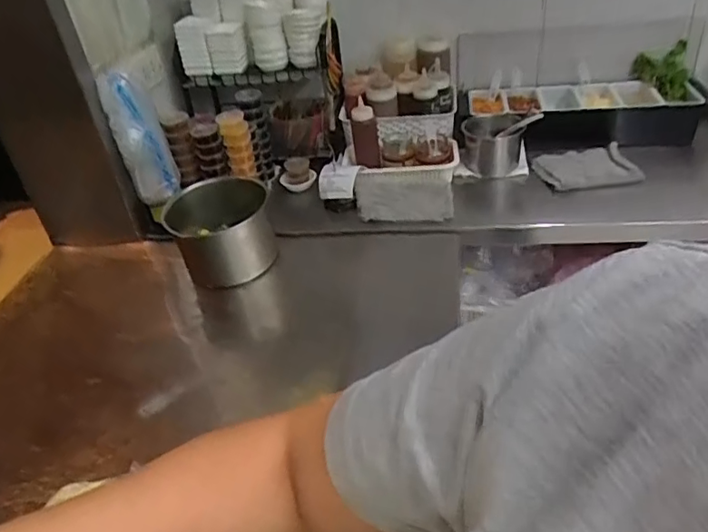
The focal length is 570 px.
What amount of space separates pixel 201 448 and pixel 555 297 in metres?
0.247

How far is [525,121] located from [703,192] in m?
0.378

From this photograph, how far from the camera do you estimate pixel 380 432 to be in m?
0.308

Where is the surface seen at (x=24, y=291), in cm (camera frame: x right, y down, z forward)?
(-58.1, 4.6, 100.3)

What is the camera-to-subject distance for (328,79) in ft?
3.751

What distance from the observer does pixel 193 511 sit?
0.350 meters

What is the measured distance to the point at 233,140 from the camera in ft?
3.549

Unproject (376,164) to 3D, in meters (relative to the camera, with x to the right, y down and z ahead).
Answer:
(0.043, -0.196, 1.104)

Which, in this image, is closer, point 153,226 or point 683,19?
point 153,226

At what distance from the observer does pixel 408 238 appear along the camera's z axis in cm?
100.5

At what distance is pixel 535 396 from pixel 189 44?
1.119 metres

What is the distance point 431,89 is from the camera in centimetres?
115.9

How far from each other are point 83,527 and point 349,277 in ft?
2.583

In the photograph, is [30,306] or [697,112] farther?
[697,112]

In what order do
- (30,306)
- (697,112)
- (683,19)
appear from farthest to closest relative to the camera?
1. (683,19)
2. (697,112)
3. (30,306)

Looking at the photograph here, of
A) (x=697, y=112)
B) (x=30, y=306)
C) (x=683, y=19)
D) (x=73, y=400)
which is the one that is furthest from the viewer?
(x=683, y=19)

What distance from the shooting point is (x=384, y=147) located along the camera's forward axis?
44.73 inches

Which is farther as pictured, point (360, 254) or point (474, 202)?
point (474, 202)

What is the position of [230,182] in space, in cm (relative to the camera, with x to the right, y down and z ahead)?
(-20.6, -14.0, 94.6)

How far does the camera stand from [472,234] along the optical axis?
0.994 meters

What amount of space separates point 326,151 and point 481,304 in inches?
17.79

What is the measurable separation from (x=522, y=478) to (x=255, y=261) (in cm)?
75.7

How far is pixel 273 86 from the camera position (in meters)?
1.164
